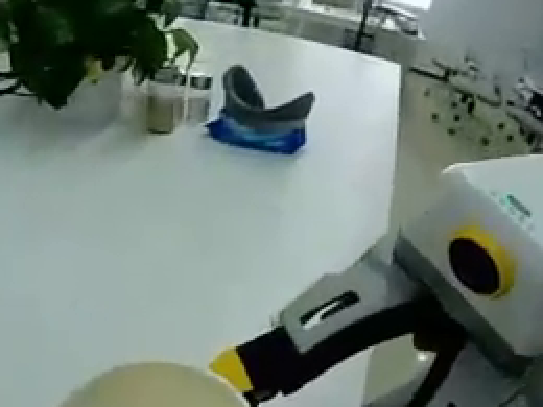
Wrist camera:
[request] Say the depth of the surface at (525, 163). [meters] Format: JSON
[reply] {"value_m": 0.134}
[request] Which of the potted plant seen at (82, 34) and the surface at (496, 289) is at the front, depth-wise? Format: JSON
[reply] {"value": "surface at (496, 289)"}
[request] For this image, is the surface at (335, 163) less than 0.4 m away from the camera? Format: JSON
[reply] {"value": false}
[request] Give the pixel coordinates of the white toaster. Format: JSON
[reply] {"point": null}
